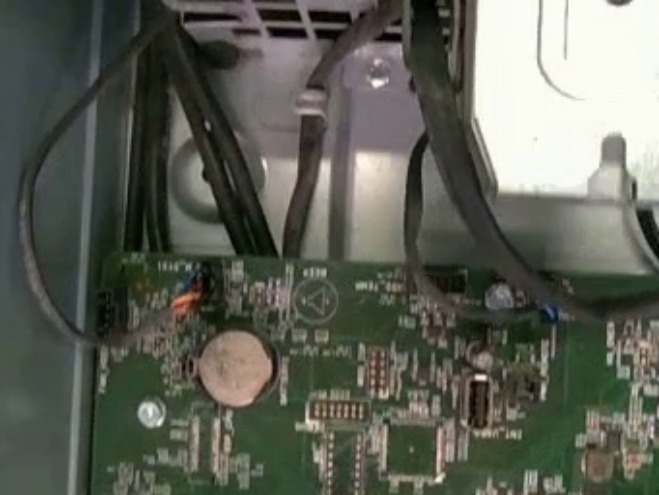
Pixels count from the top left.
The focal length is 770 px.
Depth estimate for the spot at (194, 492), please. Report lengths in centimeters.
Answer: Roughly 21.1cm.
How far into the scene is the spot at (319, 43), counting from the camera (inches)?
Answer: Roughly 8.8in.
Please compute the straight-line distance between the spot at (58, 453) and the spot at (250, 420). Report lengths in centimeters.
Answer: Roughly 5.0cm.
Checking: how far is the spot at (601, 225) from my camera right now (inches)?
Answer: Roughly 8.6in.
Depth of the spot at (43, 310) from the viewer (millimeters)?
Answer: Roughly 190mm.
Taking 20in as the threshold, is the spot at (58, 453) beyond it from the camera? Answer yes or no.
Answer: No.
